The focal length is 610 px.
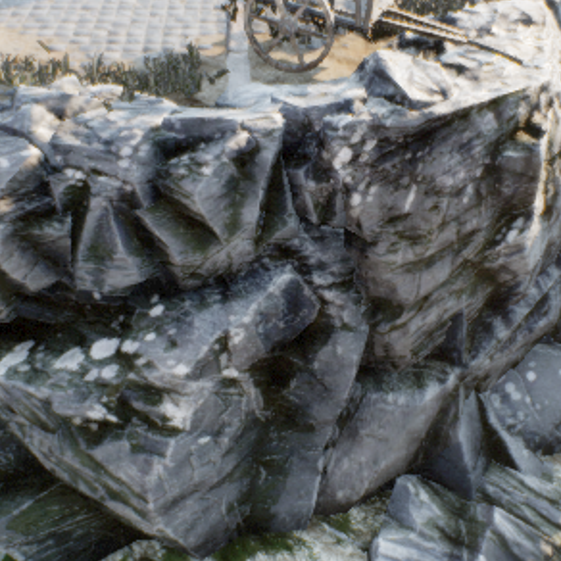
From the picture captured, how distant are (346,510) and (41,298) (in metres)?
6.13

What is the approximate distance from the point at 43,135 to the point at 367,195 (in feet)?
11.8

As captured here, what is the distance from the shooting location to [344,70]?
26.6 feet

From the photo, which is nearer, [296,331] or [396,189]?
[396,189]

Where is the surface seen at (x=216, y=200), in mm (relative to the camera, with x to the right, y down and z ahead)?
(-694, -903, 6901)

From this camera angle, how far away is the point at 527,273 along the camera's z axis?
32.1 ft

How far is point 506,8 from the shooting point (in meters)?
8.08

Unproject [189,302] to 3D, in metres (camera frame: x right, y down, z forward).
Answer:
(-1.09, 0.26, 7.69)

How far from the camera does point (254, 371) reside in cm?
824

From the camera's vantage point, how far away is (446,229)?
25.4 ft

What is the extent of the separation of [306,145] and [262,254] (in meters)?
1.43

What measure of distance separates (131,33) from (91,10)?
111 centimetres

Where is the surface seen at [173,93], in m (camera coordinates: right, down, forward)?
(-1.28, -2.31, 7.59)

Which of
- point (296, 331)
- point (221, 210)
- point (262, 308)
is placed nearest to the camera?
point (221, 210)

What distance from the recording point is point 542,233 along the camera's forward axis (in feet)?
31.9

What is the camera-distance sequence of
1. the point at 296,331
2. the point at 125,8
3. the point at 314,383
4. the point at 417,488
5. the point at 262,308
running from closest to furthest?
the point at 262,308 → the point at 296,331 → the point at 314,383 → the point at 125,8 → the point at 417,488

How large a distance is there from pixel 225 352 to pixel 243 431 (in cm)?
162

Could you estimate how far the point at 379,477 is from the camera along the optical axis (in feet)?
33.4

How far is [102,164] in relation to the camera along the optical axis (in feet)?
21.9

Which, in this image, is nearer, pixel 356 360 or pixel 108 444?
pixel 108 444

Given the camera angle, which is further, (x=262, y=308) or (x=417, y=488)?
(x=417, y=488)

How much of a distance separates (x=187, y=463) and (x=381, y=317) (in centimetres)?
323

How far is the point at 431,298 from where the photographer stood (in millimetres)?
8509
